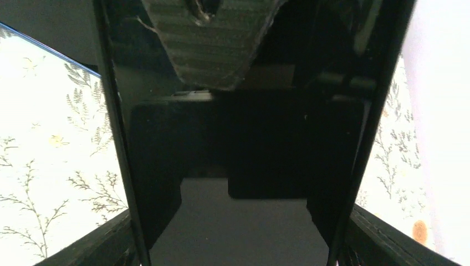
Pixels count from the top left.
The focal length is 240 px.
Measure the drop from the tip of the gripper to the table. approximately 137 mm
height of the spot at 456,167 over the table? approximately 40 mm
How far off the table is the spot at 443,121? approximately 34 mm
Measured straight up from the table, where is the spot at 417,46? approximately 17 mm
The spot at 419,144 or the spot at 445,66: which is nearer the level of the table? the spot at 419,144
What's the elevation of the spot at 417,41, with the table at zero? approximately 18 mm
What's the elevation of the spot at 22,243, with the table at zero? approximately 0 mm
